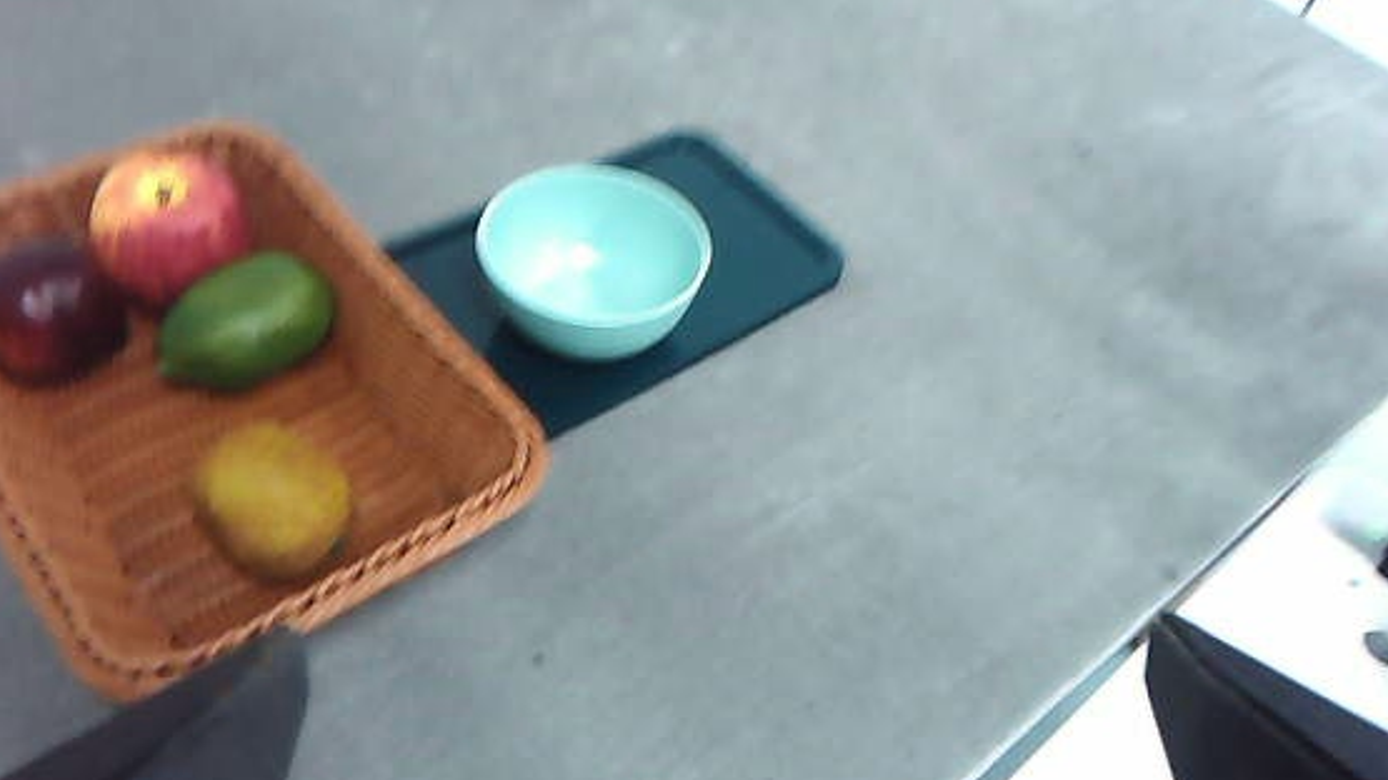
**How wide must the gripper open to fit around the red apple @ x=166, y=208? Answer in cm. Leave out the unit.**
7.1

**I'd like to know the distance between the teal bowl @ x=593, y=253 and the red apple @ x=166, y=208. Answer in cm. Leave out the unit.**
22.0

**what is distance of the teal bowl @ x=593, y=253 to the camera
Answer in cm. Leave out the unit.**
65.3

